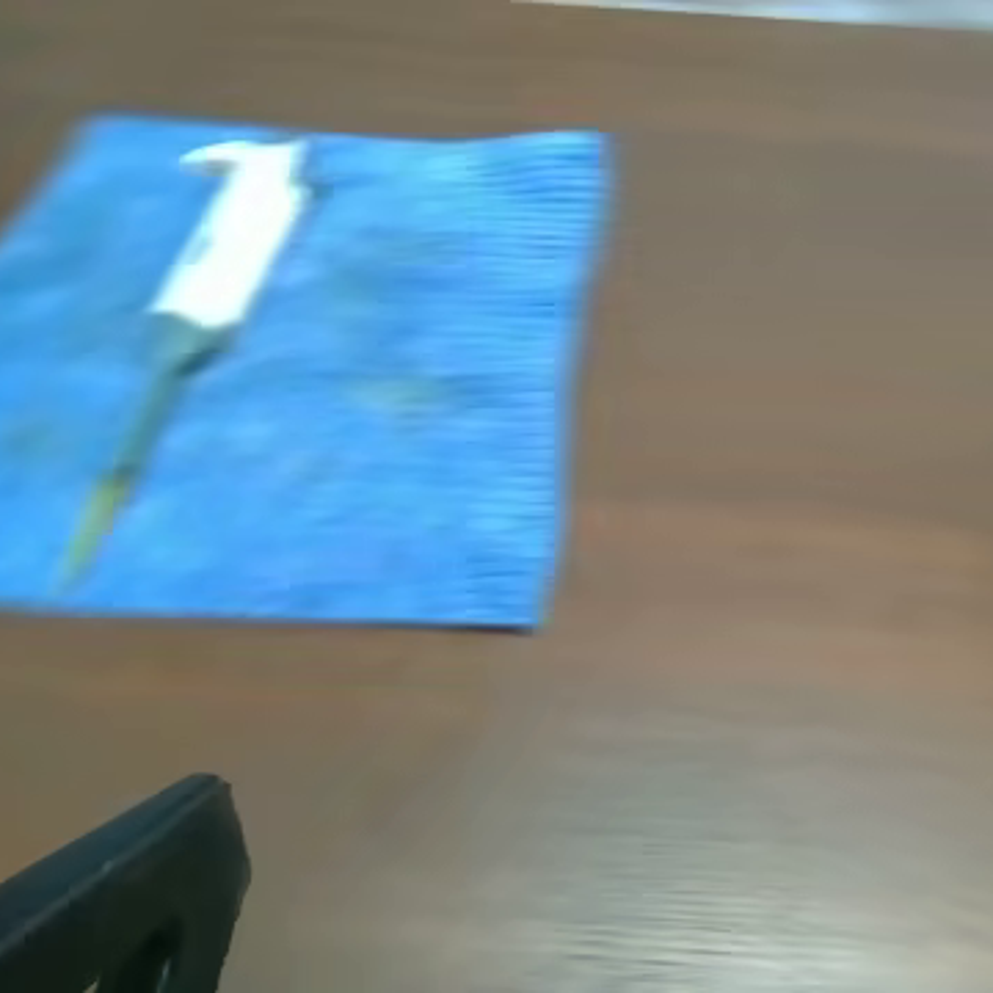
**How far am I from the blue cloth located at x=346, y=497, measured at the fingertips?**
My estimate: 11.4 inches.

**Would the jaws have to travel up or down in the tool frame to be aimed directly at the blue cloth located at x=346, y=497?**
Move down.

